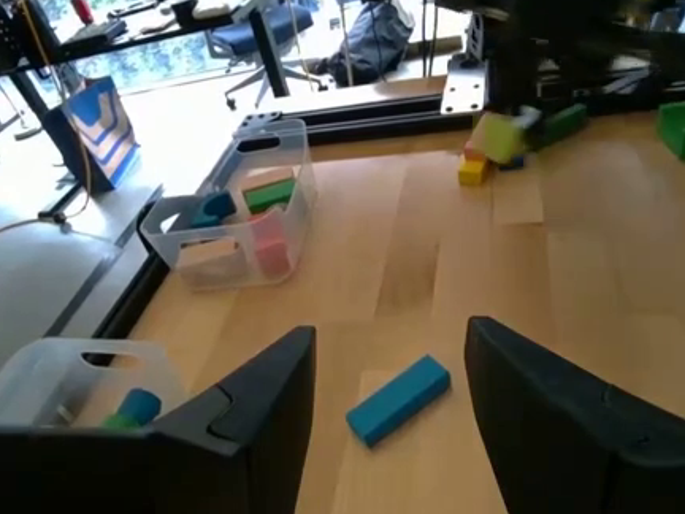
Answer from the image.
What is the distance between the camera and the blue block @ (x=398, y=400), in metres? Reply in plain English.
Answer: Close to 0.354 m.
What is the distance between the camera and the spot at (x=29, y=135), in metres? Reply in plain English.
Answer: Close to 3.495 m.
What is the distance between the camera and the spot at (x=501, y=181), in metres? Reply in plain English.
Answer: Close to 0.538 m.
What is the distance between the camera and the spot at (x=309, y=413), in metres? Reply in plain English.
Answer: Close to 0.093 m.
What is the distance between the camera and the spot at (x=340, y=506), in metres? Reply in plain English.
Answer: Close to 0.323 m.
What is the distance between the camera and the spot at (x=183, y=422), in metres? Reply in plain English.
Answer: Close to 0.060 m.
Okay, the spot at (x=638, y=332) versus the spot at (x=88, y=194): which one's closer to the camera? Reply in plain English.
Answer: Pretty sure it's the spot at (x=638, y=332).
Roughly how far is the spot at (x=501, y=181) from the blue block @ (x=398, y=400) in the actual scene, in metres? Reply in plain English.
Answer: It's about 0.285 m.
